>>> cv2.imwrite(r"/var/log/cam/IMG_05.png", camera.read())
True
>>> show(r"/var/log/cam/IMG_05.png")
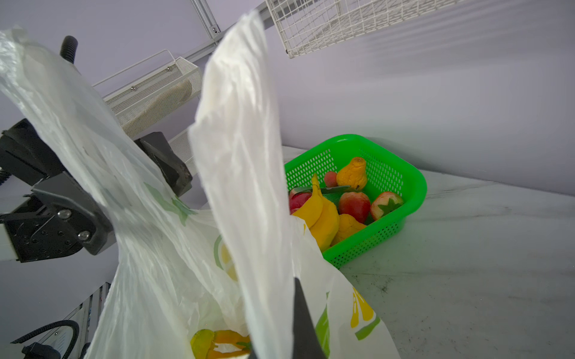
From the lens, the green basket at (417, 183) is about 12.2 inches away.
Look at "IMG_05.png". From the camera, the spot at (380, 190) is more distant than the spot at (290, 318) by 14.0 inches.
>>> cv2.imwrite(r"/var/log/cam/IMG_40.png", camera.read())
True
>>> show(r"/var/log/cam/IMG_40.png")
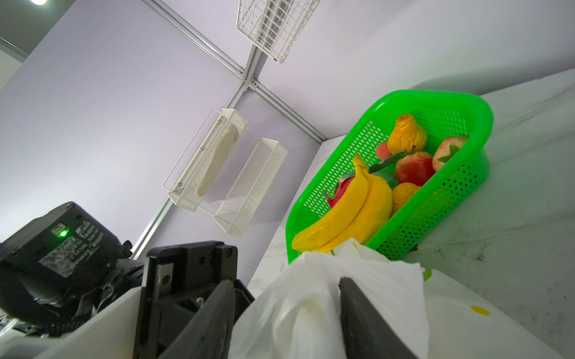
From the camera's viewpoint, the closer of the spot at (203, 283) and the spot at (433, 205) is the spot at (203, 283).
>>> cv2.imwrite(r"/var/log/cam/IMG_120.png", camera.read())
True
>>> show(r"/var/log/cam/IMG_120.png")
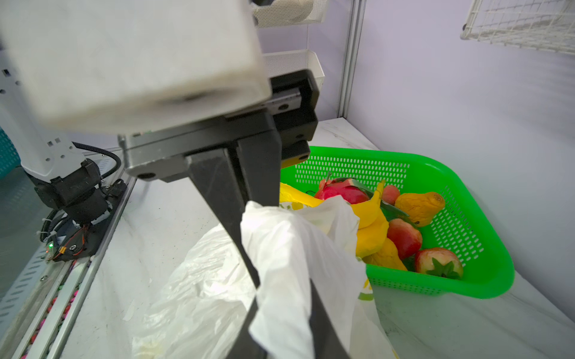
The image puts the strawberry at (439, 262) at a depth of 11.4 inches.
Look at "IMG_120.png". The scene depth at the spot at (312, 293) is 2.8 inches.
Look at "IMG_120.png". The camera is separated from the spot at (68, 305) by 13.0 inches.
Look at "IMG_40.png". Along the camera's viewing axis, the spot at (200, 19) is 25.7 inches out.
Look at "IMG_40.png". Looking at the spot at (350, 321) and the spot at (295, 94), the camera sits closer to the spot at (350, 321).
